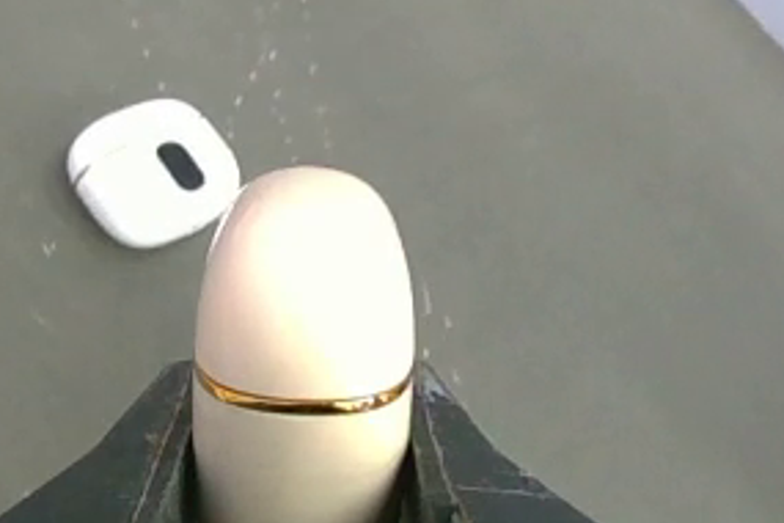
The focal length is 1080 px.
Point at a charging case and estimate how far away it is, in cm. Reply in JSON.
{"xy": [301, 386], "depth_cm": 10.3}
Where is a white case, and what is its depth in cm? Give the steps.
Pixel: (149, 166)
Edge pixels: (121, 107), (186, 238)
Size in the image = sqrt((186 - 121)^2 + (238 - 107)^2) = 146 px
Actual size ≈ 4.7 cm
Distance from the camera = focal length * actual size / size in the image = 1080 * 4.7 / 146 = 34.8 cm
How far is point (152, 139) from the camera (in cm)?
33.8
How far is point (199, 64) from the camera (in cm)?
40.1
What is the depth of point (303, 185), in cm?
11.7
